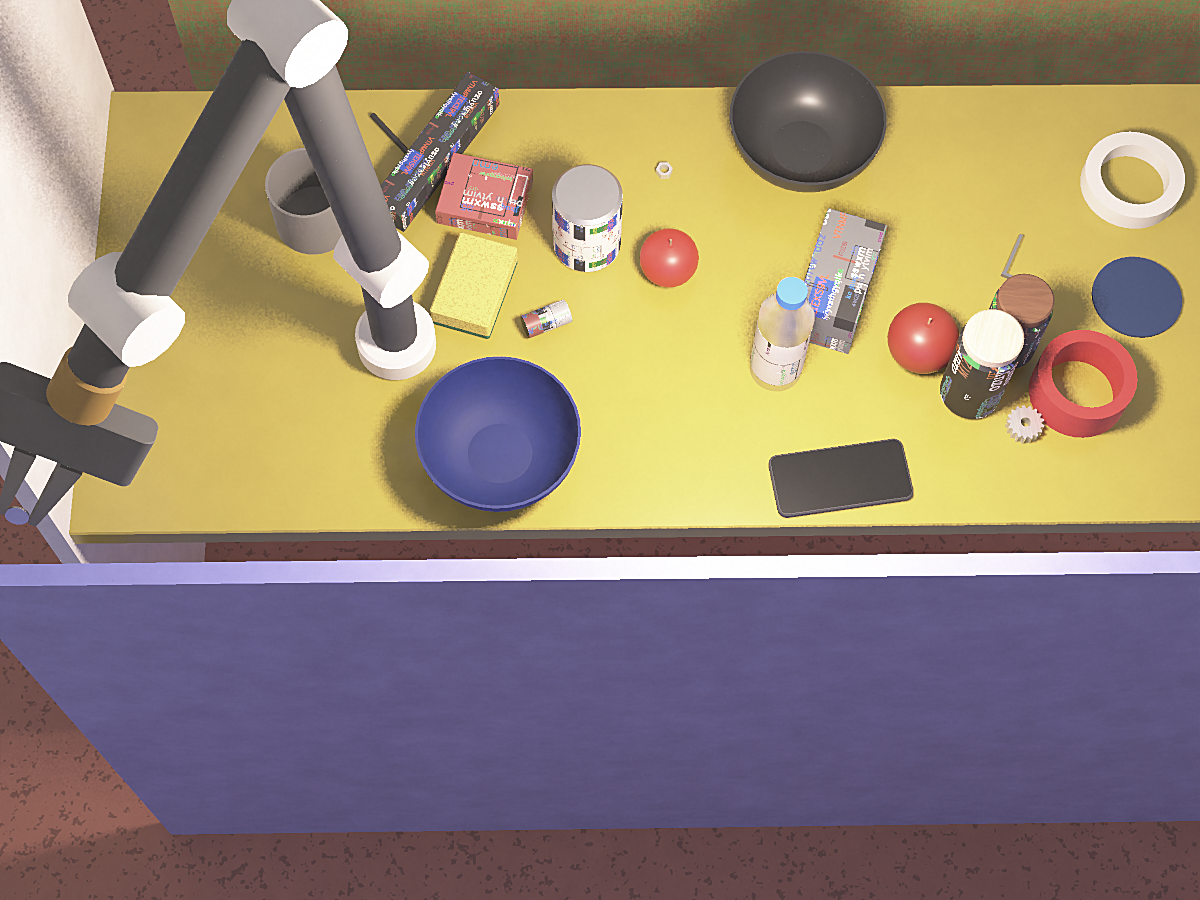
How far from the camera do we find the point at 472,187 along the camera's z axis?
2166 millimetres

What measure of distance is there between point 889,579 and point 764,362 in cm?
38.5

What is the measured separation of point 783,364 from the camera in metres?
2.044

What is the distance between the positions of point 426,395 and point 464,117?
35.2 centimetres

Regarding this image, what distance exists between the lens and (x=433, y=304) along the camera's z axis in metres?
2.106

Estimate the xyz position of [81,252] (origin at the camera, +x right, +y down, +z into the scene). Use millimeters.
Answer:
(-548, -209, 2098)

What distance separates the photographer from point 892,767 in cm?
236.2

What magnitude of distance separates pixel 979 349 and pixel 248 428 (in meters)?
0.757

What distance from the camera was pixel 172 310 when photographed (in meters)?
1.587

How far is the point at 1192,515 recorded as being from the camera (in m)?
2.055

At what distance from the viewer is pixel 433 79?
2855 mm

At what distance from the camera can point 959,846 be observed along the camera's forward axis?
264.2 centimetres

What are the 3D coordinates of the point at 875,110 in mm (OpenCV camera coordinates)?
(303, -374, 2186)

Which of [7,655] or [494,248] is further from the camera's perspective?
[7,655]

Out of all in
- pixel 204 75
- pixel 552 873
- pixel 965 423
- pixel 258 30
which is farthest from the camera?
pixel 204 75

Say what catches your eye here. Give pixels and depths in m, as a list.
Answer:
- box (438, 148): 2.178 m
- coin (17, 515): 1.764 m

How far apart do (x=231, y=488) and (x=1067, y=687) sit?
890 millimetres

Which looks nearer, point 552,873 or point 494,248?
point 494,248
